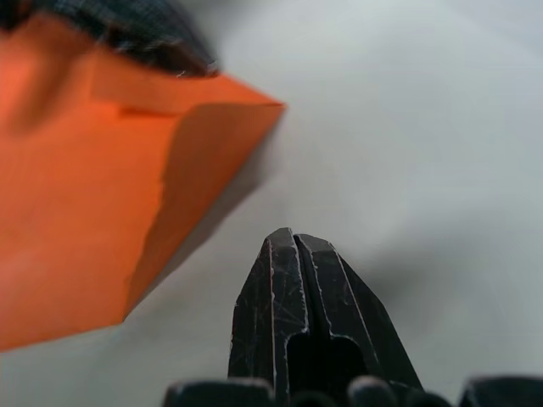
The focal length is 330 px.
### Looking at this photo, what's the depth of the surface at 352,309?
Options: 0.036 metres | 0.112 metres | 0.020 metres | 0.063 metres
0.063 metres

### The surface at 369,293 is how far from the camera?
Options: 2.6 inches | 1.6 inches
2.6 inches

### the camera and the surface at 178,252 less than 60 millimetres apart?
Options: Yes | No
No

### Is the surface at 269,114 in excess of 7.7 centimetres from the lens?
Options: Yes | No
Yes

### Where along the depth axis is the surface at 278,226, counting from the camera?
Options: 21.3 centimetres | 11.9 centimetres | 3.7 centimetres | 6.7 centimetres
11.9 centimetres

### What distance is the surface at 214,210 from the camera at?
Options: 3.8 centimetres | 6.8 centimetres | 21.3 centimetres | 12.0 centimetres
12.0 centimetres

